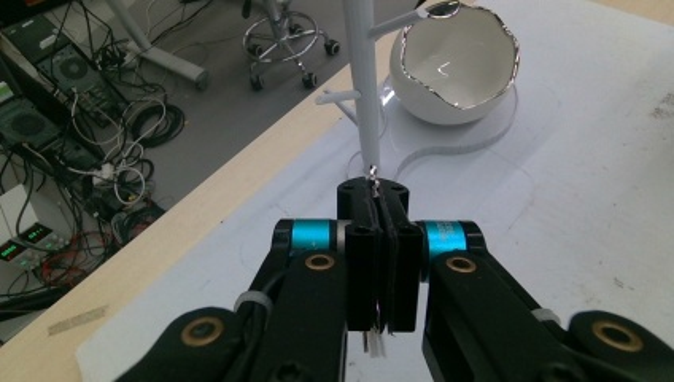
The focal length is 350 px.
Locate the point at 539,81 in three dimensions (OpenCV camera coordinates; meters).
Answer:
(0.262, -0.141, 0.444)

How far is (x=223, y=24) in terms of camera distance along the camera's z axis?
172.2 cm

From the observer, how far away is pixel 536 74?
1.483ft

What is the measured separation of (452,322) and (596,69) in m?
0.526

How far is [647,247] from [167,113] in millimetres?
1541

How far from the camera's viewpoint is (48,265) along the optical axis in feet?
3.698

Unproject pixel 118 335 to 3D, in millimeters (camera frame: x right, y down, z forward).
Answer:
(-224, 147, 350)

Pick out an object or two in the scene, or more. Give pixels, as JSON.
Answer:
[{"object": "thin metal ring", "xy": [371, 171]}]

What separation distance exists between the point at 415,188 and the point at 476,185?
0.217 ft

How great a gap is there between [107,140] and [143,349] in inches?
53.05

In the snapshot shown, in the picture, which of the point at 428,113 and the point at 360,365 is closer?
the point at 360,365

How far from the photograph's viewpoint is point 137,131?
1405 millimetres

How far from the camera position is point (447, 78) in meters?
0.427

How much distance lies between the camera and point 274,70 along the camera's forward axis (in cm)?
149.6

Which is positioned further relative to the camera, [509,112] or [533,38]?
[533,38]

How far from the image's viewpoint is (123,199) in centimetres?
122.6

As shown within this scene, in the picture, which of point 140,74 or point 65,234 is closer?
point 65,234

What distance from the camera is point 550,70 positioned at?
452 mm
